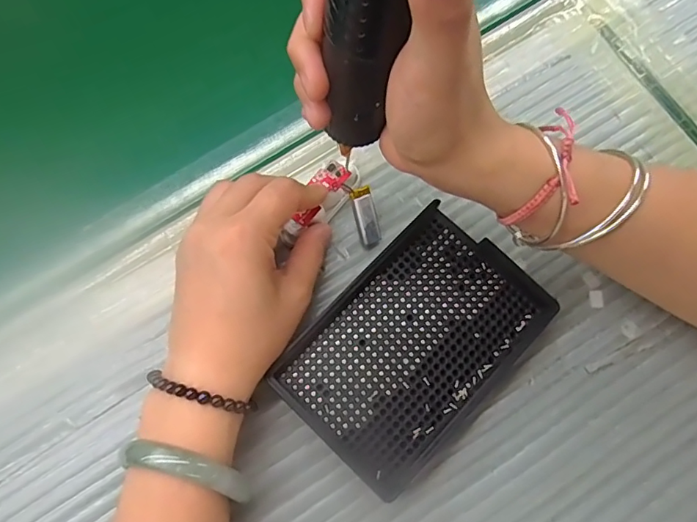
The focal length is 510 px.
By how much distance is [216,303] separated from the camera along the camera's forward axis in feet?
0.771

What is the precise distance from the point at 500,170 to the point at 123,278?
0.725 ft

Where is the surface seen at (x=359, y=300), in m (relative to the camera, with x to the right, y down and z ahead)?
(0.006, 0.022, 0.283)

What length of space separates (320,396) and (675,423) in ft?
0.659

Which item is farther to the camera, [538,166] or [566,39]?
[566,39]

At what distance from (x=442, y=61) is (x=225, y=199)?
13.6cm

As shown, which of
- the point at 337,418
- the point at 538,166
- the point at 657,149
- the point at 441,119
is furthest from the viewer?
the point at 657,149

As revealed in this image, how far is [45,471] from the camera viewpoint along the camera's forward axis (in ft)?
0.877

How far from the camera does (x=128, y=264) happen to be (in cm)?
30.4

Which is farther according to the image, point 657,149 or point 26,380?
point 657,149

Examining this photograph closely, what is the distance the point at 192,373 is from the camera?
233mm

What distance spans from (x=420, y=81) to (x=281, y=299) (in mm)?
125

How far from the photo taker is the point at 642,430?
0.935 ft

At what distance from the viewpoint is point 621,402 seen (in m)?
0.288

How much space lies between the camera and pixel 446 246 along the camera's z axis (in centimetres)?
29.2

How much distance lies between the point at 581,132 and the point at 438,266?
0.464ft

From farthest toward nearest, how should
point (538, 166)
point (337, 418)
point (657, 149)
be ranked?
point (657, 149) > point (337, 418) > point (538, 166)

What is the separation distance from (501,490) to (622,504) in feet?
0.215

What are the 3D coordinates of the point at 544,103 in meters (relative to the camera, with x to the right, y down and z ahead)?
(0.129, -0.105, 0.337)

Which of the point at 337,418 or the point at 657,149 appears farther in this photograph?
the point at 657,149

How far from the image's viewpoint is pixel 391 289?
0.285 metres

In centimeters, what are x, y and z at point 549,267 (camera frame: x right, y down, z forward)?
(12.0, 0.4, 30.4)

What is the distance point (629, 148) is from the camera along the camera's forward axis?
0.330 metres
